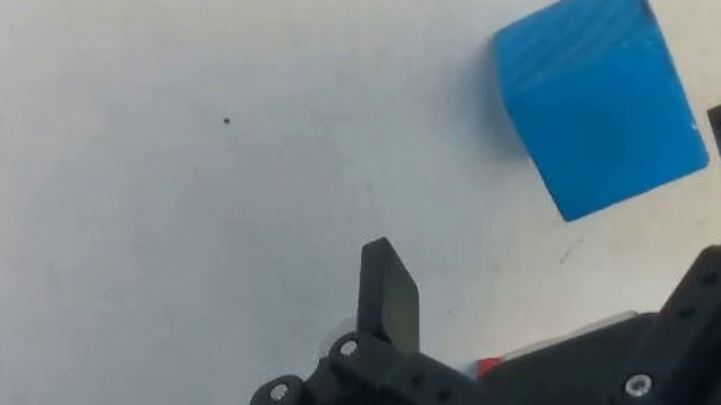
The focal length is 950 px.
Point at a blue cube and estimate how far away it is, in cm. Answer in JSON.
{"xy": [599, 93], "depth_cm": 27.7}
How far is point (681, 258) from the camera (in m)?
0.378
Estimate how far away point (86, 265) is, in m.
0.388
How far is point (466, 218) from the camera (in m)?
0.368
